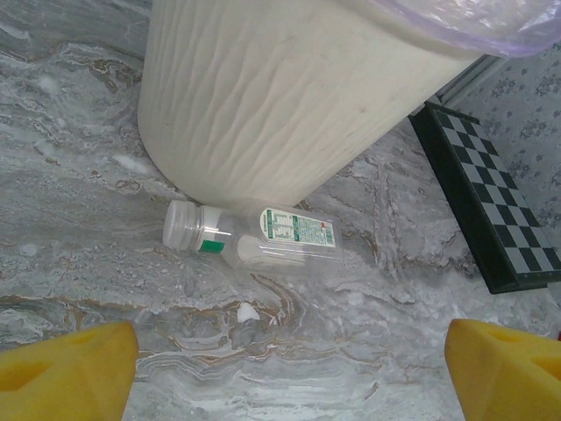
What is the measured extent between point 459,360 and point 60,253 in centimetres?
28.0

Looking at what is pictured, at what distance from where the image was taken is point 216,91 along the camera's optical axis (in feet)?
0.758

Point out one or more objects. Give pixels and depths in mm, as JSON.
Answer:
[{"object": "bin", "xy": [280, 114], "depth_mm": 230}, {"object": "chequered board", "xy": [491, 210], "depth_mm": 554}]

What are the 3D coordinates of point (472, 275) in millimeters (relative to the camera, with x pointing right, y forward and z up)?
(281, 512, -97)

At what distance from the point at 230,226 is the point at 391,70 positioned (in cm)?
17.3

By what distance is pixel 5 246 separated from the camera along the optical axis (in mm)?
248

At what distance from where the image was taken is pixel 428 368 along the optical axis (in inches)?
15.13

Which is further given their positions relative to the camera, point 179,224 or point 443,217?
point 443,217

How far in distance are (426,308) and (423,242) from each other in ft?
0.335

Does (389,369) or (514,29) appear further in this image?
(389,369)

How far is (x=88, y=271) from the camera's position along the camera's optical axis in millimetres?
266

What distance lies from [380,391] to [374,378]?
0.043 ft

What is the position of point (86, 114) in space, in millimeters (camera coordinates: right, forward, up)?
(-193, 331, 94)

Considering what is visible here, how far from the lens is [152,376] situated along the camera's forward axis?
25.3 centimetres

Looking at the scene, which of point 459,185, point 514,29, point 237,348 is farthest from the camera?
point 459,185

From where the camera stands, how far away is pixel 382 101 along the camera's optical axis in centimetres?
22.0

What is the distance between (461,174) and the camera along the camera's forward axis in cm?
56.9

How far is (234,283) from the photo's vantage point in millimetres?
322
